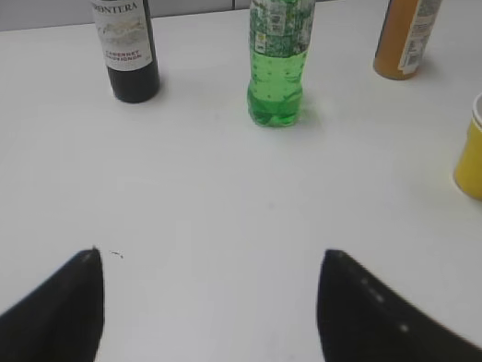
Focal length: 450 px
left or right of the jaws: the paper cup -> Right.
